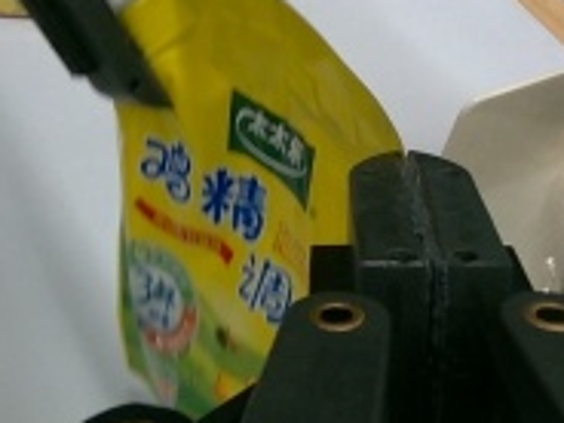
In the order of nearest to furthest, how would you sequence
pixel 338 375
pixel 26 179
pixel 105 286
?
pixel 338 375 → pixel 105 286 → pixel 26 179

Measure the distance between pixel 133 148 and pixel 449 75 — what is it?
0.302m

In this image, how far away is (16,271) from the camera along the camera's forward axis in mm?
333

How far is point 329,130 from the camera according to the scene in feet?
0.500

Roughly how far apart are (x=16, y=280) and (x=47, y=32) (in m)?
0.188

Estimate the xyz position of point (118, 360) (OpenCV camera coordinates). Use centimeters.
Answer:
(-7.3, 6.6, 31.3)

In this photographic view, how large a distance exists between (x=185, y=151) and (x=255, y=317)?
5.1 cm

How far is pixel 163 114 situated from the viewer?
18.6cm

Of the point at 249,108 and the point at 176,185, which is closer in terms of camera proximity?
the point at 249,108

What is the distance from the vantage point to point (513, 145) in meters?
0.354

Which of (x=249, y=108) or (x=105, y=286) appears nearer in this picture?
(x=249, y=108)

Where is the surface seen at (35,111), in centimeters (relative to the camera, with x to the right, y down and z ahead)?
(-13.9, -5.7, 39.0)

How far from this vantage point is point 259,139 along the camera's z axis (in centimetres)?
17.1

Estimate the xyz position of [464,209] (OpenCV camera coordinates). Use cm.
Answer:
(2.8, 0.0, 9.8)

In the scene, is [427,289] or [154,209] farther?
[154,209]

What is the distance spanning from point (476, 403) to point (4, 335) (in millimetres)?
277

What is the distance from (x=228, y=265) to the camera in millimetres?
196

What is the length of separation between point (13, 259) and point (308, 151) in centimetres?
22.5

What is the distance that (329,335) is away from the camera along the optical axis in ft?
0.231

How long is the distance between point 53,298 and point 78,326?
1.9 cm

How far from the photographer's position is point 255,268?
0.620 feet

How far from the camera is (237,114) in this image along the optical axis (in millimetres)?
172

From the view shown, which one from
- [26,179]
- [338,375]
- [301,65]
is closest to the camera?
[338,375]
